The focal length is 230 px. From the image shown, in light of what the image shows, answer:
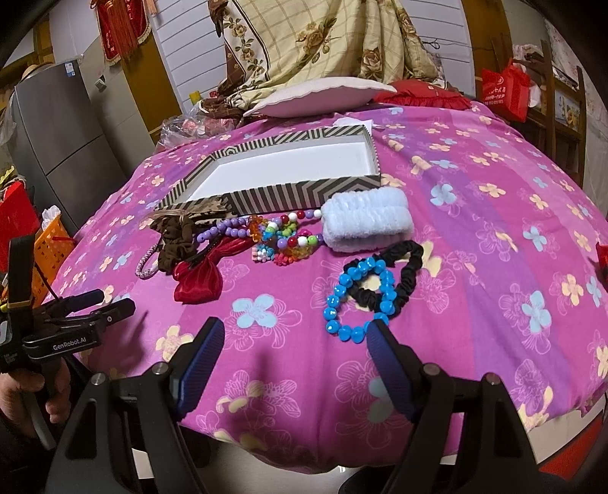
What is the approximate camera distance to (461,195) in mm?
217

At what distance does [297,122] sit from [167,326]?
2.139 ft

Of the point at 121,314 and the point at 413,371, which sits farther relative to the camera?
the point at 121,314

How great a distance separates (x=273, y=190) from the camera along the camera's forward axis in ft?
0.849

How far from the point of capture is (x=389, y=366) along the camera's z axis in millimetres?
83

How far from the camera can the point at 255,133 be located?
644mm

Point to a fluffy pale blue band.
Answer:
[366, 222]

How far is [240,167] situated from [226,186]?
81 mm

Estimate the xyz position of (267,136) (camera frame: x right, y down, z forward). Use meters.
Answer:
(-0.072, -0.345, 0.581)

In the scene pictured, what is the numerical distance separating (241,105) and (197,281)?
98.0 centimetres

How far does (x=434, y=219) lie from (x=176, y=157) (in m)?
0.853

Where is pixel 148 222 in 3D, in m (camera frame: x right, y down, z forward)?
(-0.286, -0.074, 0.390)

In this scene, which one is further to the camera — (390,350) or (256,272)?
(256,272)

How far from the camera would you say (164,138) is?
2.811ft

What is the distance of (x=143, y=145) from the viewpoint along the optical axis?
1331 mm

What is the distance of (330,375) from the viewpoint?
138 mm

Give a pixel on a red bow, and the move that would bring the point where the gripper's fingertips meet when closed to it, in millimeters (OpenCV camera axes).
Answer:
[200,279], offset (-93, -17, 87)

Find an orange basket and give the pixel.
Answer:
(49,254)

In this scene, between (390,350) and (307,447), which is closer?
(390,350)

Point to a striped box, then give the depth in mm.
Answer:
(265, 192), 262 mm

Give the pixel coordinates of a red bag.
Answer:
[505,89]

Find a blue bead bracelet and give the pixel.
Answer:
(357, 300)

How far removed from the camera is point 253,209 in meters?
0.287
